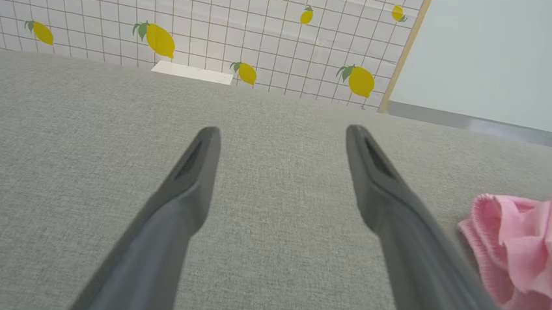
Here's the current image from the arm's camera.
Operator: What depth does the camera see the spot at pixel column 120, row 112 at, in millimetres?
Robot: 307 millimetres.
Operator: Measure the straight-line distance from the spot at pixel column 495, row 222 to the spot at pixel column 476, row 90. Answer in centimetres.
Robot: 102.3 centimetres.
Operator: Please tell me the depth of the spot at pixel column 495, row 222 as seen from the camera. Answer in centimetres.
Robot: 24.8 centimetres.
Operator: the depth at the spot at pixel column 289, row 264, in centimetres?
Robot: 21.6 centimetres.
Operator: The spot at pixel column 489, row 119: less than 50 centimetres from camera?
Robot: No.
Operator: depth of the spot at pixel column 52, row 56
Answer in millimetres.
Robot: 393 millimetres.
